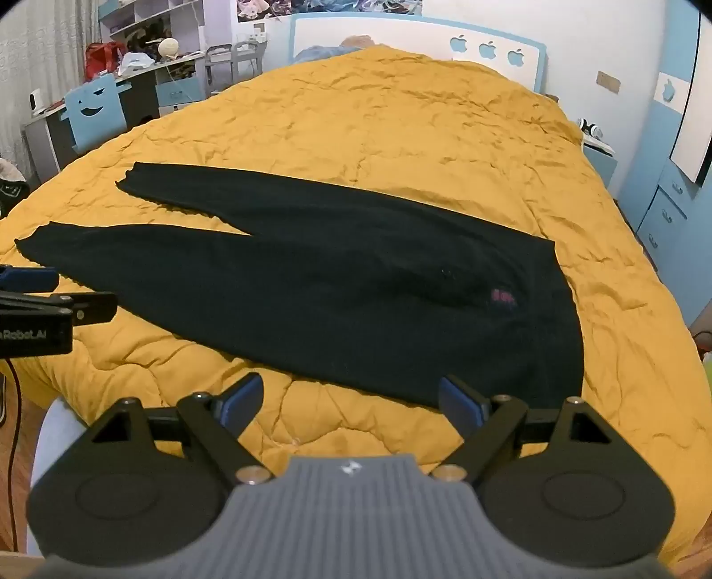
(1) is pixel [445, 276] nearer to camera compared to pixel [353, 216]
Solution: Yes.
(2) Of pixel [499, 326] and pixel [156, 249], which has the smaller depth? Tell me briefly.
Solution: Of pixel [499, 326] and pixel [156, 249], the shallower in depth is pixel [499, 326].
(3) How far is pixel [465, 300] from me, looking through this camera? Report lengths in centimeters. Roughly is fine. Tell me briefly.
Solution: Looking through the camera, pixel [465, 300] is about 36 centimetres away.
(4) Is the distance from the camera to pixel [532, 106] greater than the distance to pixel [400, 257]?
Solution: Yes.
